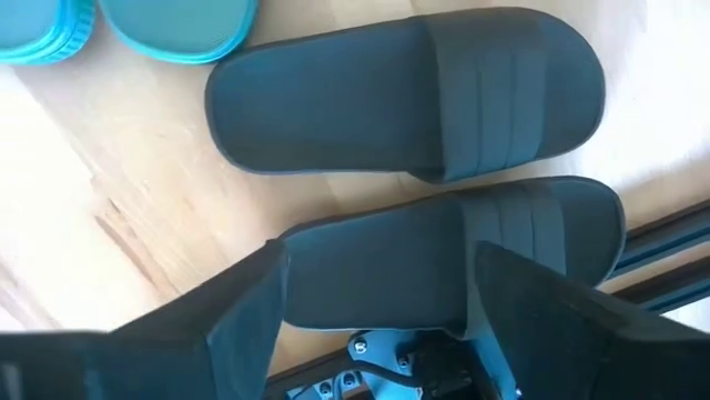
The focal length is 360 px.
Which direction, left or right, aligns the end effector with the black frame rail near (655, 250)?
(A) left
(B) right
Answer: (B) right
Tell me whether the jaws would still fall short of the black frame rail near (655, 250) once pushed 0.26 m along their axis.
(A) Yes
(B) No
Answer: (B) No
